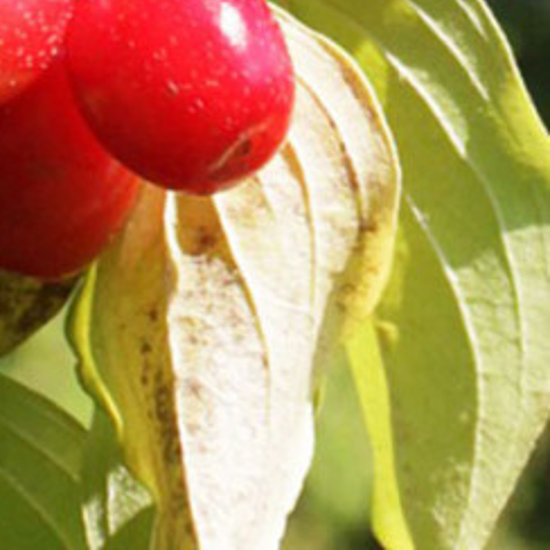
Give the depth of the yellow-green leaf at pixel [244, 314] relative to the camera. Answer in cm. 20.7 cm
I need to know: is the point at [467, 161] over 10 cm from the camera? yes
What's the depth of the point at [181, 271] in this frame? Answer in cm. 20.9 cm
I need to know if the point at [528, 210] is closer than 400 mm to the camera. yes
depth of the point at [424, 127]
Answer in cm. 22.4 cm
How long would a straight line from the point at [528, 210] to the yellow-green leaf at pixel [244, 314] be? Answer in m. 0.026 m
